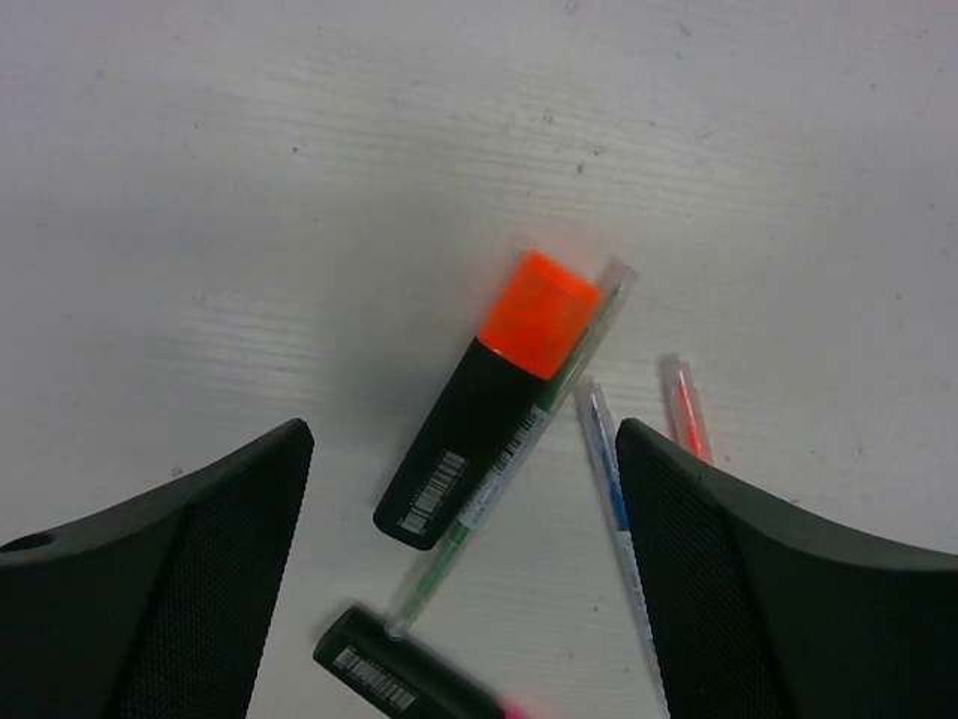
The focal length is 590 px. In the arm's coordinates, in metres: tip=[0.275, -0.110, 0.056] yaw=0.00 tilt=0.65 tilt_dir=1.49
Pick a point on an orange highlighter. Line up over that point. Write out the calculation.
Orange highlighter: at (497, 403)
Spot straight below the gripper: (454, 423)
Error right in the image ≈ 0.013 m
Error up in the image ≈ 0.007 m
Image right, in the arm's axes = (cos(yaw), sin(yaw)) = (cos(0.00), sin(0.00)) = (1.000, 0.000)
Image up, in the arm's axes = (-sin(yaw), cos(yaw)) = (0.000, 1.000)
Move = error right · image right + error up · image up = 0.013 · (1.000, 0.000) + 0.007 · (0.000, 1.000) = (0.013, 0.007) m
Target = tip + move = (0.275, -0.110) + (0.013, 0.007) = (0.288, -0.103) m
Length of the move = √(0.013² + 0.007²) = 0.015 m
Lined up to begin with (within 0.02 m)? 0.015 < 0.02, so yes
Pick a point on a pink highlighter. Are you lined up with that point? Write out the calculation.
Pink highlighter: at (400, 676)
Spot straight below the gripper: (454, 423)
Error right in the image ≈ -0.019 m
Error up in the image ≈ -0.093 m
Image right, in the arm's axes = (cos(yaw), sin(yaw)) = (cos(0.00), sin(0.00)) = (1.000, 0.000)
Image up, in the arm's axes = (-sin(yaw), cos(yaw)) = (0.000, 1.000)
Move = error right · image right + error up · image up = -0.019 · (1.000, 0.000) + (-0.093) · (0.000, 1.000) = (-0.019, -0.093) m
Target = tip + move = (0.275, -0.110) + (-0.019, -0.093) = (0.256, -0.203) m
Length of the move = √((-0.019)² + (-0.093)²) = 0.095 m
Lined up (within 0.02 m)? 0.095 ≥ 0.02, so no
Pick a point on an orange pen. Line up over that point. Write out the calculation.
Orange pen: at (686, 409)
Spot straight below the gripper: (454, 423)
Error right in the image ≈ 0.079 m
Error up in the image ≈ 0.000 m
Image right, in the arm's axes = (cos(yaw), sin(yaw)) = (cos(0.00), sin(0.00)) = (1.000, 0.000)
Image up, in the arm's axes = (-sin(yaw), cos(yaw)) = (0.000, 1.000)
Move = error right · image right + error up · image up = 0.079 · (1.000, 0.000) + 0.000 · (0.000, 1.000) = (0.079, 0.000) m
Target = tip + move = (0.275, -0.110) + (0.079, 0.000) = (0.354, -0.110) m
Length of the move = √(0.079² + 0.000²) = 0.079 m
Lined up to begin with (within 0.02 m)? 0.079 ≥ 0.02, so no
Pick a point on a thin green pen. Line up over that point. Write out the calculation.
Thin green pen: at (451, 550)
Spot straight below the gripper: (454, 423)
Error right in the image ≈ -0.001 m
Error up in the image ≈ -0.050 m
Image right, in the arm's axes = (cos(yaw), sin(yaw)) = (cos(0.00), sin(0.00)) = (1.000, 0.000)
Image up, in the arm's axes = (-sin(yaw), cos(yaw)) = (0.000, 1.000)
Move = error right · image right + error up · image up = -0.001 · (1.000, 0.000) + (-0.050) · (0.000, 1.000) = (-0.001, -0.050) m
Target = tip + move = (0.275, -0.110) + (-0.001, -0.050) = (0.274, -0.160) m
Length of the move = √((-0.001)² + (-0.050)²) = 0.050 m
Lined up to begin with (within 0.02 m)? 0.050 ≥ 0.02, so no
